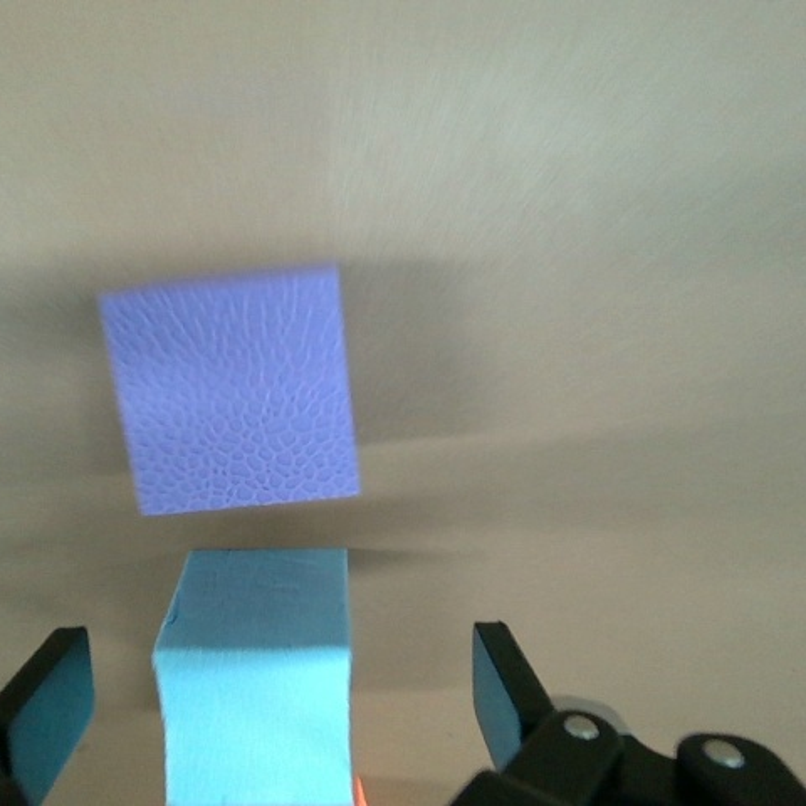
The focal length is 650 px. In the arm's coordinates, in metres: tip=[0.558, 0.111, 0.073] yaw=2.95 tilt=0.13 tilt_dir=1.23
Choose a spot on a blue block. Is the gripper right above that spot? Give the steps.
Blue block: at (256, 672)
Spot straight below the gripper: (298, 519)
Gap right in the image ~ -0.009 m
Gap up in the image ~ -0.014 m
Image right, in the arm's axes = (cos(yaw), sin(yaw)) = (cos(2.95), sin(2.95)) = (-0.982, 0.190)
Image up, in the arm's axes = (-sin(yaw), cos(yaw)) = (-0.190, -0.982)
Move = gap right * image right + gap up * image up = -0.009 * (-0.982, 0.190) + (-0.014) * (-0.190, -0.982) = (0.011, 0.012) m
Target = tip + move = (0.558, 0.111) + (0.011, 0.012) = (0.569, 0.123) m
Length of the move = sqrt(0.011**2 + 0.012**2) = 0.016 m
Lined up (within 0.02 m)? 0.016 < 0.02, so yes
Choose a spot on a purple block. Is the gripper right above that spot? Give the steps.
Purple block: at (232, 390)
Spot straight below the gripper: (298, 519)
Gap right in the image ~ -0.012 m
Gap up in the image ~ 0.063 m
Image right, in the arm's axes = (cos(yaw), sin(yaw)) = (cos(2.95), sin(2.95)) = (-0.982, 0.190)
Image up, in the arm's axes = (-sin(yaw), cos(yaw)) = (-0.190, -0.982)
Move = gap right * image right + gap up * image up = -0.012 * (-0.982, 0.190) + 0.063 * (-0.190, -0.982) = (0.000, -0.064) m
Target = tip + move = (0.558, 0.111) + (0.000, -0.064) = (0.558, 0.047) m
Length of the move = sqrt(0.000**2 + (-0.064)**2) = 0.064 m
Lined up (within 0.02 m)? 0.064 >= 0.02, so no
